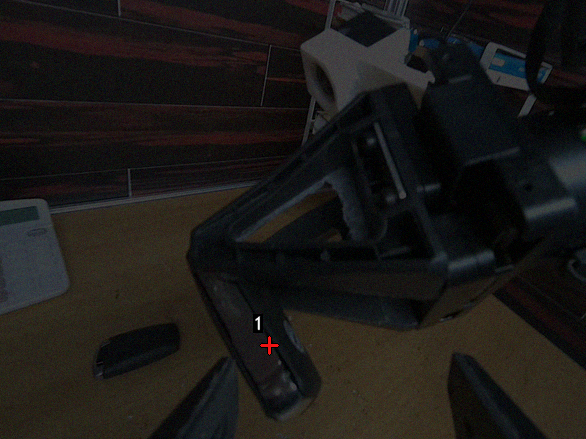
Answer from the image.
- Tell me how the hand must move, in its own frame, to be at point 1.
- The move is 2.1 cm to the left, 0.7 cm up and 0.3 cm forward.
